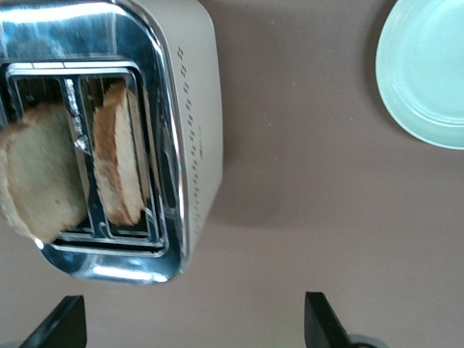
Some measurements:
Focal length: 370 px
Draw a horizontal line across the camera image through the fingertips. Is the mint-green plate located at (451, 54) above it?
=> Yes.
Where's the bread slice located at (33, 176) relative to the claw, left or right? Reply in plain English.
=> Relative to the end effector, the bread slice located at (33, 176) falls on the left.
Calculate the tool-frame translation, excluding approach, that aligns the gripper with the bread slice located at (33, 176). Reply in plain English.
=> The alignment correction needed for the bread slice located at (33, 176) in the gripper's frame is 130 mm to the left and 41 mm up.
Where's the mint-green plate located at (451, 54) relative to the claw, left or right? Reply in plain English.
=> Relative to the end effector, the mint-green plate located at (451, 54) falls on the right.
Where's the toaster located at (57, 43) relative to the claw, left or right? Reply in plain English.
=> Relative to the end effector, the toaster located at (57, 43) falls on the left.
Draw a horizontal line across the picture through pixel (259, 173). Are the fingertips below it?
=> Yes.
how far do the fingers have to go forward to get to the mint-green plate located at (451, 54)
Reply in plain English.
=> The axial distance from the jaws to the mint-green plate located at (451, 54) is 222 mm.
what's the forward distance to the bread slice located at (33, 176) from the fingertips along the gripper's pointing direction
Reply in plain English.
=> Only counting the approach direction, the bread slice located at (33, 176) is forward of the fingertip plane by 117 mm.
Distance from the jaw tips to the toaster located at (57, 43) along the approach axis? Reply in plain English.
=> The axial distance from the jaws to the toaster located at (57, 43) is 103 mm.
